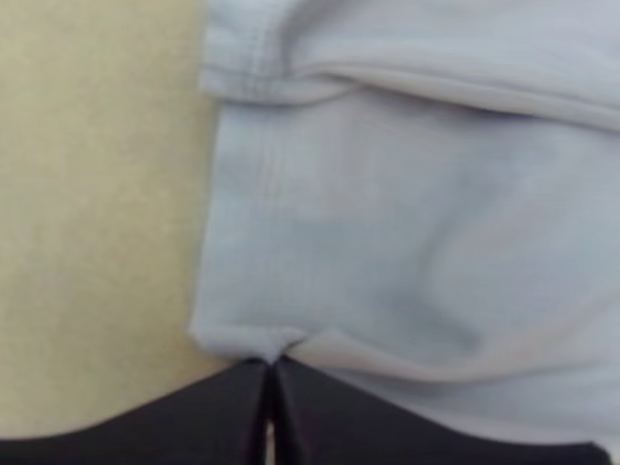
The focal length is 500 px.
What depth does the camera see the surface at [576, 391] at? (in inches)

The distance between the lens and the surface at [576, 391] is 5.4 inches.

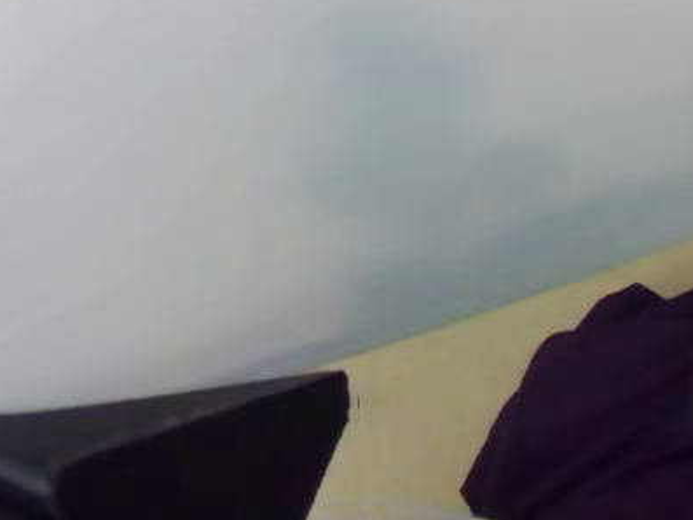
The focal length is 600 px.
What depth does the camera see the surface at [426, 472] at? (in inches)

The distance between the lens and the surface at [426, 472] is 14.2 inches.

